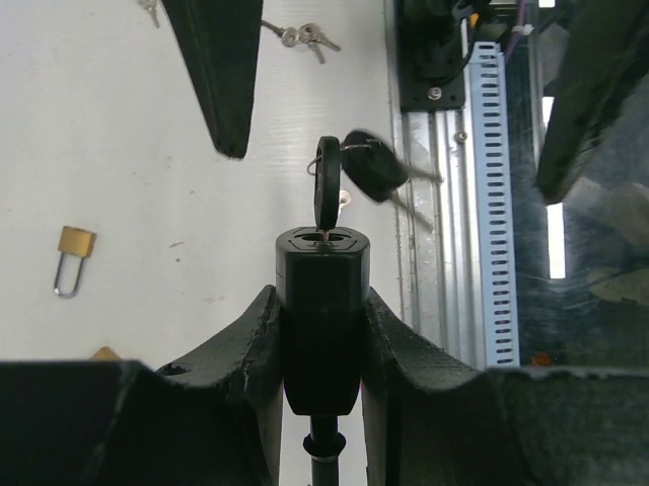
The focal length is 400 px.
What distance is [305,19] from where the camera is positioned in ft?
1.38

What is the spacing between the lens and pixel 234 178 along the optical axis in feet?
1.37

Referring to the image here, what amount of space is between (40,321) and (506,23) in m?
0.59

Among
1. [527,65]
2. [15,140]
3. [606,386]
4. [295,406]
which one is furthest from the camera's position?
[527,65]

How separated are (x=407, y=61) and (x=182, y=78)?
0.780 feet

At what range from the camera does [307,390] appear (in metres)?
0.11

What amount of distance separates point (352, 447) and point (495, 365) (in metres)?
0.18

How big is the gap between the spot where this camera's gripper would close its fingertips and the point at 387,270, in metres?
0.28

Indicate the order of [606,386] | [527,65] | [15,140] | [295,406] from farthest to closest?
[527,65]
[15,140]
[295,406]
[606,386]

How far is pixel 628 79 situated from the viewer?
0.267 ft

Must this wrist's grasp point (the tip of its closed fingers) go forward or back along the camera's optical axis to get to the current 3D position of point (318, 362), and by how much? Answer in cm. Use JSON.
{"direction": "back", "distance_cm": 4.2}

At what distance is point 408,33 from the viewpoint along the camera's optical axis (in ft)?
1.35

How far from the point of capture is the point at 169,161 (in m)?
0.41

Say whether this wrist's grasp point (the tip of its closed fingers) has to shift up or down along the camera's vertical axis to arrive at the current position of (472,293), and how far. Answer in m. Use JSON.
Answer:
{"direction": "down", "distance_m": 0.032}

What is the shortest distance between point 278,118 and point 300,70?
0.188 ft

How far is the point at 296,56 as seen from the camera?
1.377ft

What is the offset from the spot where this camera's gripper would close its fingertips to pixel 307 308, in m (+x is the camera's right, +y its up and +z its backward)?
(-0.005, 0.002, 0.046)

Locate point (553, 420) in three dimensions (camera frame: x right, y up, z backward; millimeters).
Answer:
(18, -14, -31)

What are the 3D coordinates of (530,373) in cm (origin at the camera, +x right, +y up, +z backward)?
(1.7, -1.1, -3.3)

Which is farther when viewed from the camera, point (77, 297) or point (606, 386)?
point (77, 297)

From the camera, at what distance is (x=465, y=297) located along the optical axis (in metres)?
0.43

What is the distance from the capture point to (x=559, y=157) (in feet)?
0.32

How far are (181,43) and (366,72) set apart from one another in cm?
36.2

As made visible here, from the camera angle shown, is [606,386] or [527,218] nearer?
[606,386]

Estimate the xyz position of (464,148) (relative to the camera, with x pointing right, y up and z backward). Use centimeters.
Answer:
(15.3, 10.8, -43.2)

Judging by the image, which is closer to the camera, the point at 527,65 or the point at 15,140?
the point at 15,140

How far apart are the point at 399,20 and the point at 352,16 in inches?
1.96
